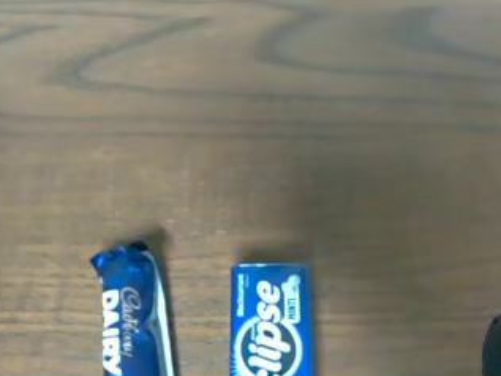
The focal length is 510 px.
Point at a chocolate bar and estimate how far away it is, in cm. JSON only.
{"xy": [131, 364], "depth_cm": 24.1}
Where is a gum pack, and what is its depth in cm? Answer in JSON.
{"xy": [272, 349], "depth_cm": 24.0}
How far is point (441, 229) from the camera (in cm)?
27.8
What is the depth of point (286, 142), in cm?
30.8
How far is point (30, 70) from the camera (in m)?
0.349
